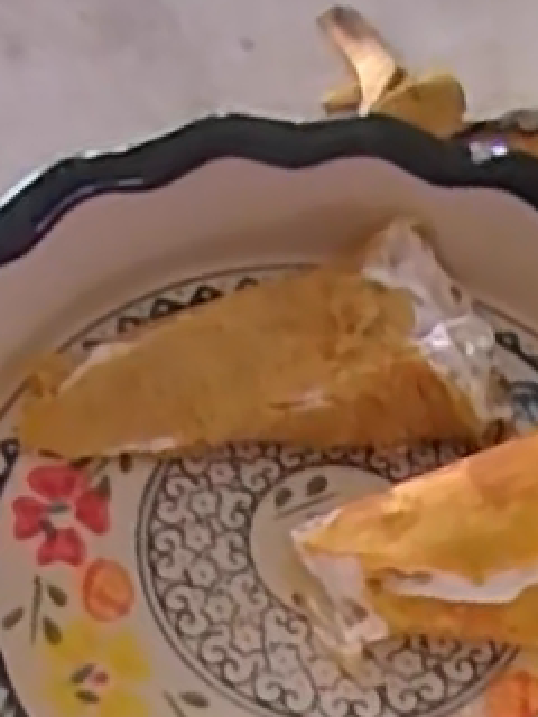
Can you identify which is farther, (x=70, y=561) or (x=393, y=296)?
(x=393, y=296)

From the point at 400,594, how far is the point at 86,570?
8.6 cm

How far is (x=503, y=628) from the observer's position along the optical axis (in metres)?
0.33

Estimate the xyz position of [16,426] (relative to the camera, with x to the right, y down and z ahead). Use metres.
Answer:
(-0.074, 0.020, 0.377)

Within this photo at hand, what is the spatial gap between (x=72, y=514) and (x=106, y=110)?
0.17 metres

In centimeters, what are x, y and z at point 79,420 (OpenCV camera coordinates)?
(-5.4, 1.8, 36.8)

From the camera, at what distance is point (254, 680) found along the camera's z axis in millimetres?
334

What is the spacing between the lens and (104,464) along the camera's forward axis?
0.37m

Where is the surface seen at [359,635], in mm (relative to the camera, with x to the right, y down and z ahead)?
(24, 74, 338)

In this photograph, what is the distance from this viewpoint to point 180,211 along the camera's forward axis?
0.40m

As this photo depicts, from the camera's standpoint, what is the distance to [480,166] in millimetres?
400

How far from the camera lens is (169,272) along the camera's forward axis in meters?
0.41

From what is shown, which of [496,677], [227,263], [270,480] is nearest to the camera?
[496,677]

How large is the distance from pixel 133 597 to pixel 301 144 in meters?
0.15

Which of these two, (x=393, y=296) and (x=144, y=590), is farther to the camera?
(x=393, y=296)

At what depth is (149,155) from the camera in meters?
0.40

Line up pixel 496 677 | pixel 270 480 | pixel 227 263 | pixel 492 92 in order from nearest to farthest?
pixel 496 677
pixel 270 480
pixel 227 263
pixel 492 92

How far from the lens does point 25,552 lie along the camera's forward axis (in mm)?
354

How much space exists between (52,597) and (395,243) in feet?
0.50

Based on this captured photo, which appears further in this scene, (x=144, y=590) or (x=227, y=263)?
(x=227, y=263)

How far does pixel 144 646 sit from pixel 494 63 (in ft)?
0.85

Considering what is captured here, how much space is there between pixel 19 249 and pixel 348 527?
0.13 m

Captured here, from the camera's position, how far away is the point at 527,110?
47.2 centimetres
